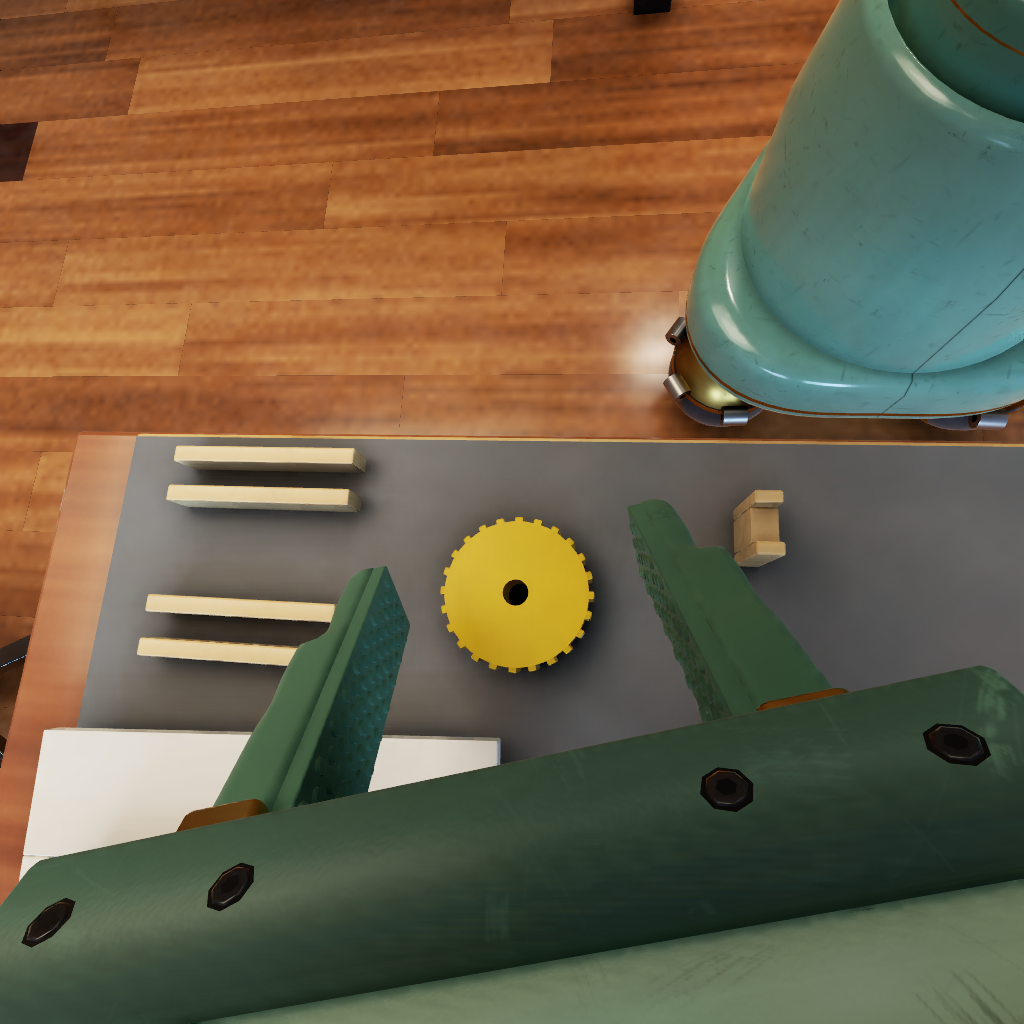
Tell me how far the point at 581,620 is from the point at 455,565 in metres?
0.044

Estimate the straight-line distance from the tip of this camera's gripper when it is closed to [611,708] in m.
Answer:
0.067

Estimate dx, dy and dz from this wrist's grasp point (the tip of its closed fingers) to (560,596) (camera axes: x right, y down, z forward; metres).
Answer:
(0.015, 0.012, 0.030)

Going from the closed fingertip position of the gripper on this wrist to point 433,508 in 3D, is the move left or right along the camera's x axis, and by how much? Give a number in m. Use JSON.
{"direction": "left", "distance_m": 0.029}

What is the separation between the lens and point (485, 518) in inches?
8.07

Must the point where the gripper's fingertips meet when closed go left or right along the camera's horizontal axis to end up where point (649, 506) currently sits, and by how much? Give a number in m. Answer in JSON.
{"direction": "right", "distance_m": 0.033}

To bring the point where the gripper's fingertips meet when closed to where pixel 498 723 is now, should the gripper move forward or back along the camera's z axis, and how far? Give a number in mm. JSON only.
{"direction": "forward", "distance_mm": 37}

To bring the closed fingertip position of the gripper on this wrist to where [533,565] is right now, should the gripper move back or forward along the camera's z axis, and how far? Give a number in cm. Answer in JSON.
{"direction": "forward", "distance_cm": 3.3}

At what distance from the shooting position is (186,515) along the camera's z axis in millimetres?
221

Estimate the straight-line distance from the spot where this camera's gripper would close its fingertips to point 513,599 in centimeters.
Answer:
4.8

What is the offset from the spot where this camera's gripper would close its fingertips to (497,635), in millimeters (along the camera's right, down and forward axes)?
(-5, 24, 30)

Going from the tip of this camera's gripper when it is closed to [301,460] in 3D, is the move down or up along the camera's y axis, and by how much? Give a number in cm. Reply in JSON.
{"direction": "up", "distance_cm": 3.3}

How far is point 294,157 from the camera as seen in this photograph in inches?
45.63

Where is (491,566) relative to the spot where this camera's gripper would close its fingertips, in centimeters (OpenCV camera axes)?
(-0.7, 0.3, 3.5)

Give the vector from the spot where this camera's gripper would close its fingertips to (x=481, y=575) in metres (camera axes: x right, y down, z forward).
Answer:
(-0.010, 0.006, 0.034)

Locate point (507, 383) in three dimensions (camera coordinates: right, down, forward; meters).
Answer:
(-0.008, -0.221, 0.990)

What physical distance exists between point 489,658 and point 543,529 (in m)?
0.044

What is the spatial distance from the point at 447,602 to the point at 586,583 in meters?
0.045

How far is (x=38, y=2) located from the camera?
136.2 centimetres

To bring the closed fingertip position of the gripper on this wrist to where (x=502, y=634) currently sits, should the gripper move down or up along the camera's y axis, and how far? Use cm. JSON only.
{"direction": "down", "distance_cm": 2.4}
